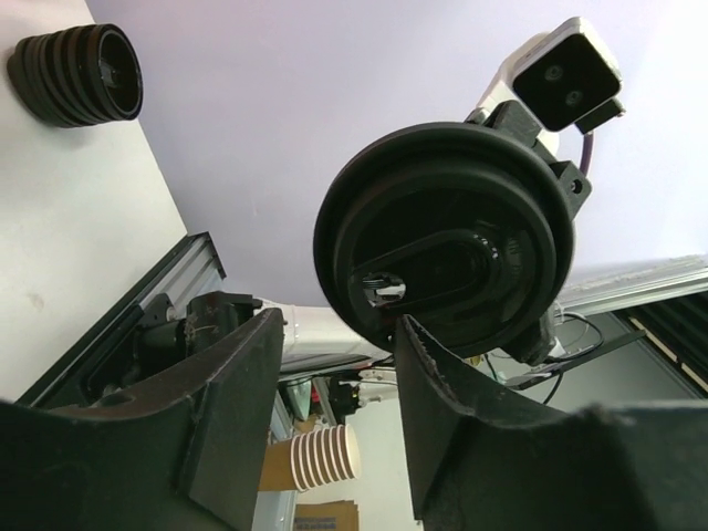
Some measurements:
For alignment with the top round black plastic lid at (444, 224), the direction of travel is right.
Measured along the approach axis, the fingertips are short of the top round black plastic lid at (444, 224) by 16 millimetres.
